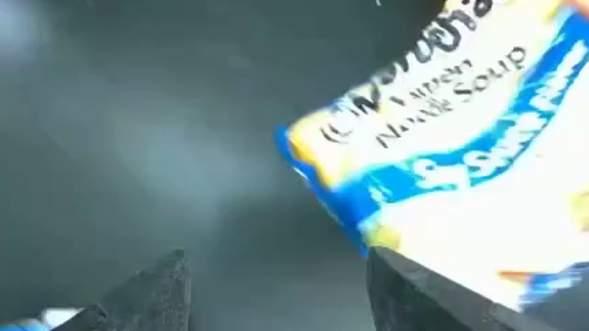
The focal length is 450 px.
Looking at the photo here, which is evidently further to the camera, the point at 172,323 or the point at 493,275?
the point at 493,275

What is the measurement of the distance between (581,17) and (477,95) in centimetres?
4.1

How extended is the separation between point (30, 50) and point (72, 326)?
0.667ft

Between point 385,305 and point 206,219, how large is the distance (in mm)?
123

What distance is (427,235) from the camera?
0.152m

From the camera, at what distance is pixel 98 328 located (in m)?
0.063

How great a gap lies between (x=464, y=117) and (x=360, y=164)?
1.53 inches

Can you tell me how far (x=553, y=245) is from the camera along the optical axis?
15.4cm

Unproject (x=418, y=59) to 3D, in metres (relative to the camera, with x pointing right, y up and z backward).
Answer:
(0.045, 0.039, -0.175)

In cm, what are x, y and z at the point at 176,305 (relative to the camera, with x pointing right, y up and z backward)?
(-2.3, -2.7, -8.5)

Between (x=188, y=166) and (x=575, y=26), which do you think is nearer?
(x=575, y=26)

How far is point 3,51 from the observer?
0.730 ft

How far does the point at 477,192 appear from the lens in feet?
0.513

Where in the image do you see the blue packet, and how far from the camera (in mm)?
(470,129), 163 mm

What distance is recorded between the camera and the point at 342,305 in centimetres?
19.5

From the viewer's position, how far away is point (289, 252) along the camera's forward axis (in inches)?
7.85

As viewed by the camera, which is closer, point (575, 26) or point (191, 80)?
point (575, 26)

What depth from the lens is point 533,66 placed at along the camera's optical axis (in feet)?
0.540
